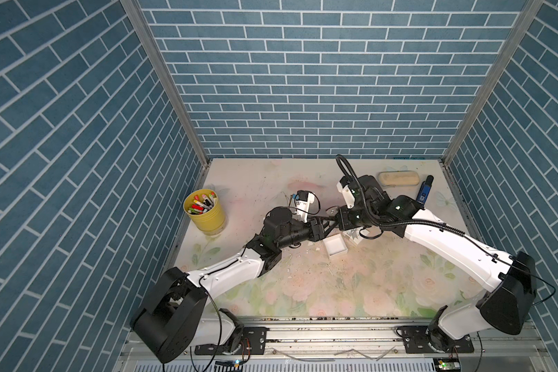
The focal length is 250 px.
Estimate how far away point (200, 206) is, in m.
0.92
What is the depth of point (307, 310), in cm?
81.1
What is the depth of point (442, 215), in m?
1.05
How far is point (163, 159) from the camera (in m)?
0.94
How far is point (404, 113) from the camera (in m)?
1.08
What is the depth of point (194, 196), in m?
0.92
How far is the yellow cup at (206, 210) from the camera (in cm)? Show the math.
Opposite edges: (190, 190), (223, 231)
True size: about 19.3 cm
Apparent size = sqrt((223 - 190)^2 + (231 - 190)^2) = 53 px
Distance from the camera = focal length * true size / apparent size = 250 * 19.3 / 53 = 91.0 cm
